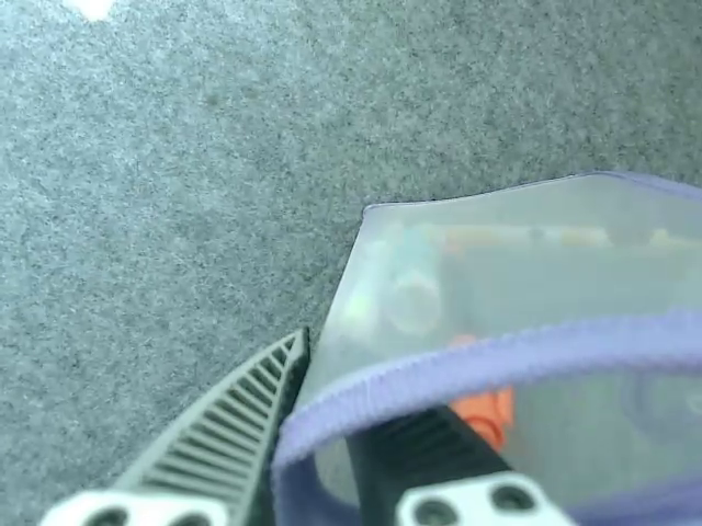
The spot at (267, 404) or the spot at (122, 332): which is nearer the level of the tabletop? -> spot at (122, 332)
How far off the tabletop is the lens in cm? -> 26.5
